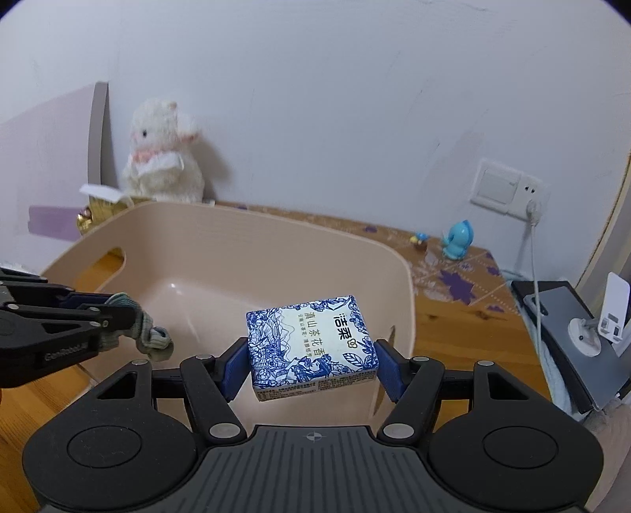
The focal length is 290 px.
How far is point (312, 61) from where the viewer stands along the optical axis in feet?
1.315

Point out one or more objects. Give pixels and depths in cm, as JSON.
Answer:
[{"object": "wall socket", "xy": [509, 188], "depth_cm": 45.9}, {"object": "small figurine", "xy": [458, 239], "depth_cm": 46.6}]

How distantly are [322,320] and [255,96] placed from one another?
0.476 m

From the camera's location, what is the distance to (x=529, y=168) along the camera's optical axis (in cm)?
42.9

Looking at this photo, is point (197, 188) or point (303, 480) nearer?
point (303, 480)

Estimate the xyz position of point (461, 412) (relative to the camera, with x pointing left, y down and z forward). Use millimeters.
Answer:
(-151, 137, 253)

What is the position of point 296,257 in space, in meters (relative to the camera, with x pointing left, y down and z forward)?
(0.017, -0.021, 0.296)

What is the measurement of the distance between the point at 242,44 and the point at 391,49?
0.257 metres

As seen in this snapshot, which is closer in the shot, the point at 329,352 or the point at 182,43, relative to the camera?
the point at 329,352

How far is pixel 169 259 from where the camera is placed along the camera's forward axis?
0.341 m

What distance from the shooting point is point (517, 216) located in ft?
1.604

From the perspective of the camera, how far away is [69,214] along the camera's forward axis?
1.763ft

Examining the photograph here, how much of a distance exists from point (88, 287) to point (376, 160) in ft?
1.706

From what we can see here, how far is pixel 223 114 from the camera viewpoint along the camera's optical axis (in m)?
0.477

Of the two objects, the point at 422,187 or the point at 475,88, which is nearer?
the point at 475,88

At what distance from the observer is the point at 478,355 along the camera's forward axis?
0.318 m

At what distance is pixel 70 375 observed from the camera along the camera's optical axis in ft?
0.758

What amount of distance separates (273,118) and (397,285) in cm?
39.9
